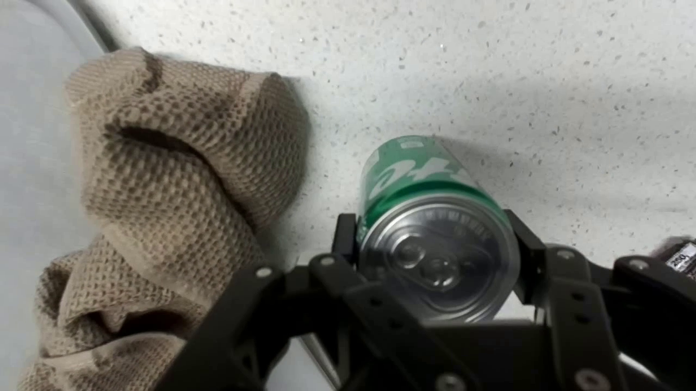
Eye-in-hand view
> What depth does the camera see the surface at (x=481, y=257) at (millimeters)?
141 millimeters
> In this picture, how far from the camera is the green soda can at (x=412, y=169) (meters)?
0.158 meters
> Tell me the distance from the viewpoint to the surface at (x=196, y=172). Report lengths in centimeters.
19.1 centimeters
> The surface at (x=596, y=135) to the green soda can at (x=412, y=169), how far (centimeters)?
14.5 centimeters
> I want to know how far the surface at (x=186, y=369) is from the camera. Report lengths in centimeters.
8.0 centimeters
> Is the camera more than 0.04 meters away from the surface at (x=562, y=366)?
yes
